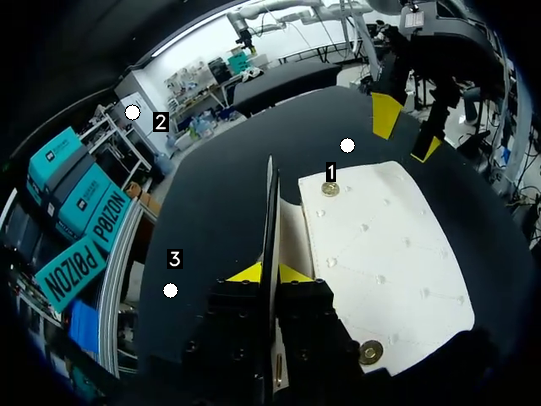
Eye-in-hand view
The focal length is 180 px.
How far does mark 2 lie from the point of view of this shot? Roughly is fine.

about 265 centimeters

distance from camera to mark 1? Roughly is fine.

about 31 centimeters

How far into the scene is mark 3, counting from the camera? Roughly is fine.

about 26 centimeters

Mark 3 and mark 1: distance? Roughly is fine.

about 42 centimeters

